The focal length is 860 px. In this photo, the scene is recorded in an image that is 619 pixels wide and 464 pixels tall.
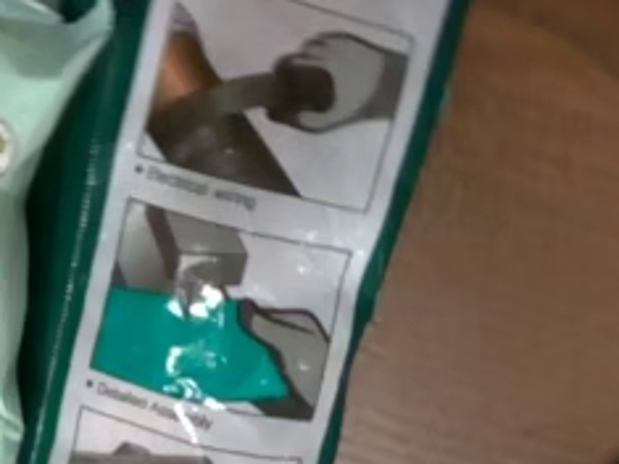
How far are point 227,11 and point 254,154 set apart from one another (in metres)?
0.03

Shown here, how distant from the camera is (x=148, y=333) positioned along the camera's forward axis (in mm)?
182

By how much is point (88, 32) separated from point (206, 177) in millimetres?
37

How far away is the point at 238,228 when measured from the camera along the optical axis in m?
0.18

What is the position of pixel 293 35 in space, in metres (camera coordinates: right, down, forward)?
(-0.004, -0.040, 0.173)

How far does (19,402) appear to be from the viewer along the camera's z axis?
186 mm

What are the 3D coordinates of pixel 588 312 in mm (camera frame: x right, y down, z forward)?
(64, 18, 200)

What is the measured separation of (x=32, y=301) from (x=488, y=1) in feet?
0.39

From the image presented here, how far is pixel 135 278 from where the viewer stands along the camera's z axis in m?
0.18

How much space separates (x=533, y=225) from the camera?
0.646 feet

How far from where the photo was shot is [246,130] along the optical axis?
0.17 metres

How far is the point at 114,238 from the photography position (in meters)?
0.18

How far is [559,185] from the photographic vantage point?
196mm

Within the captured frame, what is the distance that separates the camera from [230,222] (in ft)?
0.58

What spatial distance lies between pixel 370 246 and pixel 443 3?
0.05m

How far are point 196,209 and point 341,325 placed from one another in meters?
0.04

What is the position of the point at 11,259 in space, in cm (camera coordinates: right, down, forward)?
(-5.8, 0.5, 16.4)

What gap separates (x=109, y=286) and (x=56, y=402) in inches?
1.16
